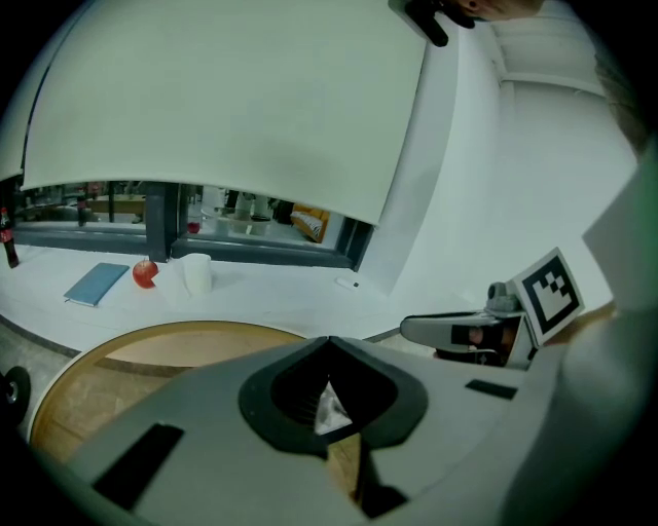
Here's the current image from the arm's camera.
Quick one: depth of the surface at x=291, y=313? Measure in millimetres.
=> 440
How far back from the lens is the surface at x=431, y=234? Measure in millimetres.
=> 633
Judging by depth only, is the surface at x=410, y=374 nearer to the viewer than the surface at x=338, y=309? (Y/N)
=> Y.
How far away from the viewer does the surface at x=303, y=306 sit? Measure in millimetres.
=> 486
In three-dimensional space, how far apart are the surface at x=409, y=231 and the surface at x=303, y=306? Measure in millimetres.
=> 524
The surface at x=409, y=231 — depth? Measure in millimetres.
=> 619
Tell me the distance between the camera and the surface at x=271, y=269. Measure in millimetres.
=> 630
